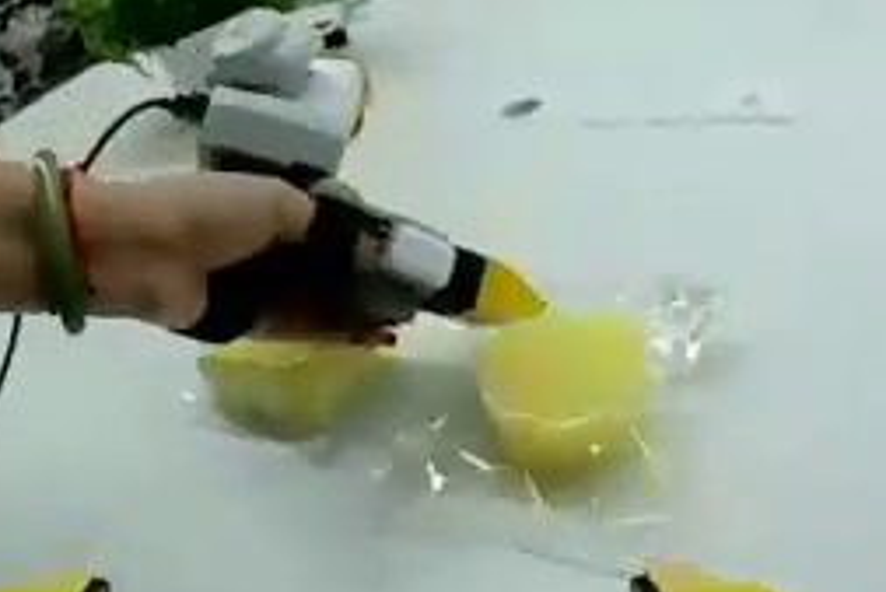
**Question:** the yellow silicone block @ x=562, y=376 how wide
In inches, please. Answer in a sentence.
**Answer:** The yellow silicone block @ x=562, y=376 measures 2.8 in across.

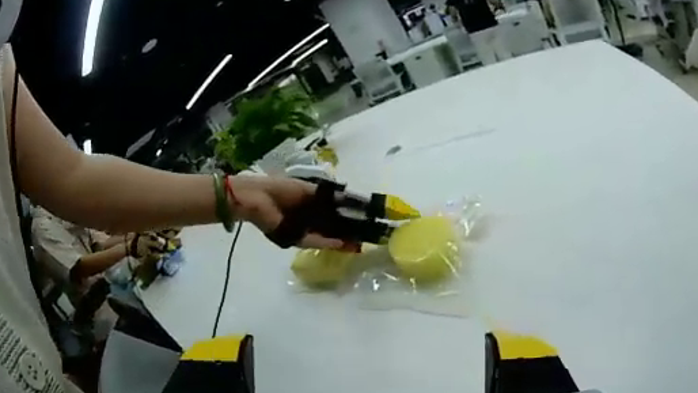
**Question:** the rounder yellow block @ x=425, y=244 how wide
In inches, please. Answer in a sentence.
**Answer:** The rounder yellow block @ x=425, y=244 measures 3.2 in across.

